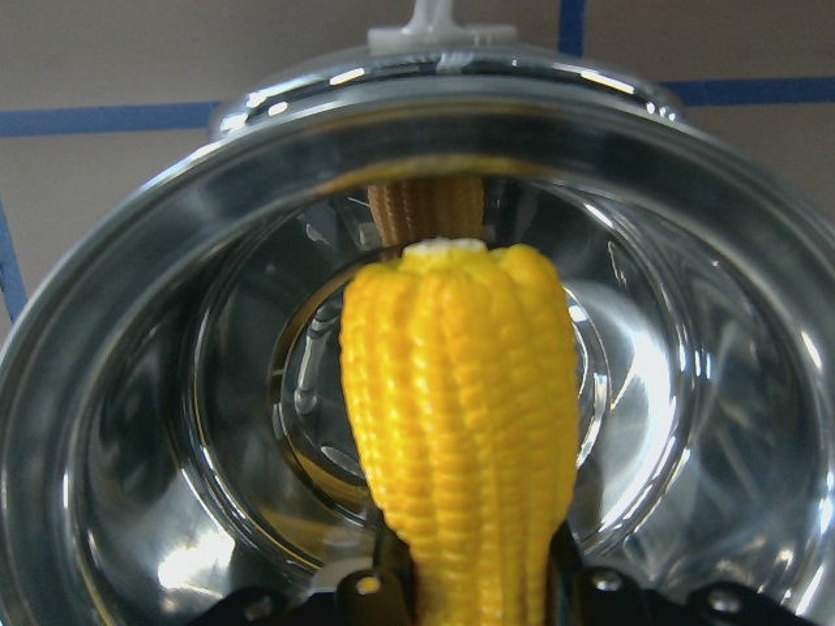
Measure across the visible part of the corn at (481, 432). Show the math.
Real size ≈ 4.9 cm
Opposite edges: (355, 439), (579, 427)
Size in the image = √((579 − 355)² + (439 − 427)²) = 224 px
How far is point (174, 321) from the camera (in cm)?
18.6
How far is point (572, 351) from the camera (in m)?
0.131
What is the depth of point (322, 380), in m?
0.253
